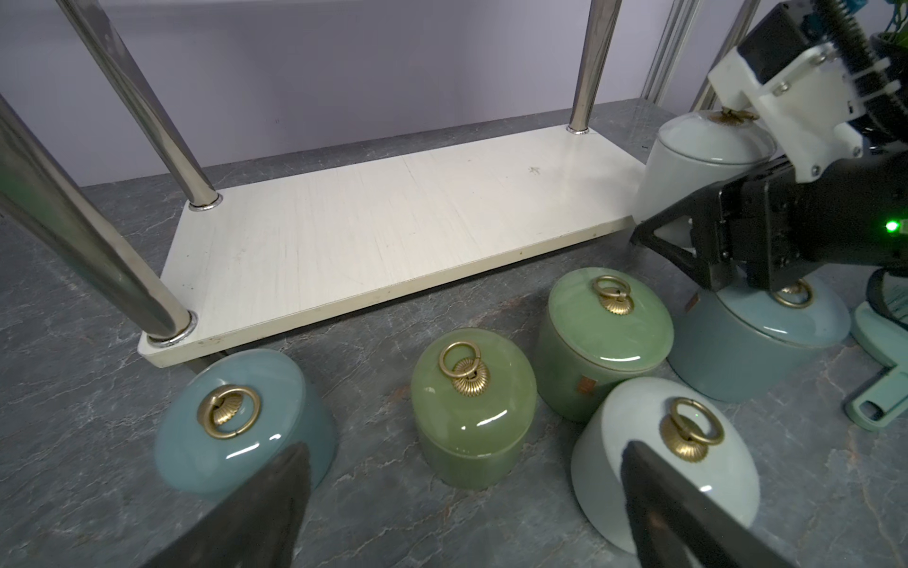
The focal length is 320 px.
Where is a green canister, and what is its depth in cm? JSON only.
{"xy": [474, 381], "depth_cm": 17.6}
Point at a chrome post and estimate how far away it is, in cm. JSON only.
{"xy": [137, 99], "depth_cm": 25.6}
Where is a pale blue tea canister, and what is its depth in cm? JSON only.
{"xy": [250, 407], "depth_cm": 17.0}
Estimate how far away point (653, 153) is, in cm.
25.3
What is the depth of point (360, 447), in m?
0.238
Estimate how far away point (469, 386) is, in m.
0.175
